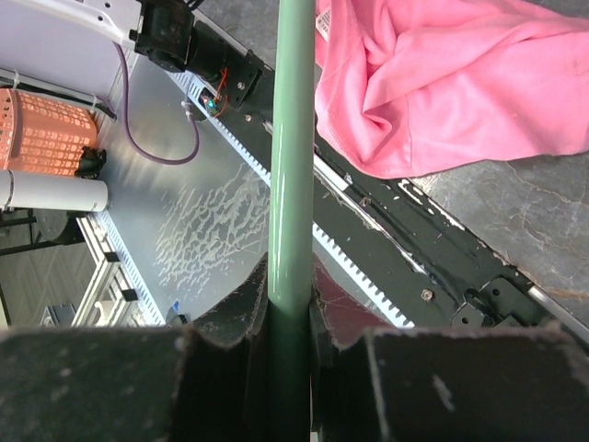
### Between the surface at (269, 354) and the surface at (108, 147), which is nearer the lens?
In the depth comparison of the surface at (108, 147) and the surface at (269, 354), the closer one is the surface at (269, 354).

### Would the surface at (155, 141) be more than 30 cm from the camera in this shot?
yep

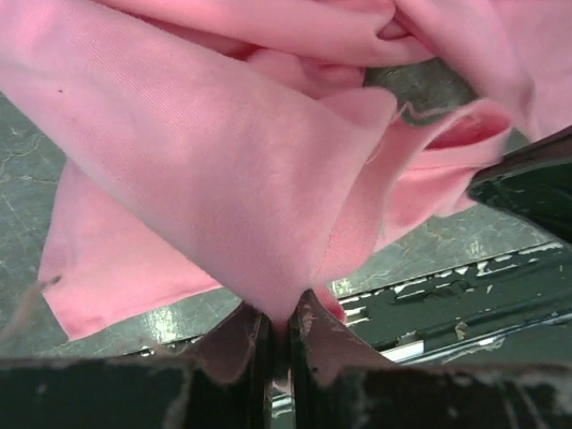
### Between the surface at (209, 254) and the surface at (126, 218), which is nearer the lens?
In the depth comparison of the surface at (126, 218) and the surface at (209, 254), the closer one is the surface at (209, 254).

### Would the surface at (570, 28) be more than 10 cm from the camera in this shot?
yep

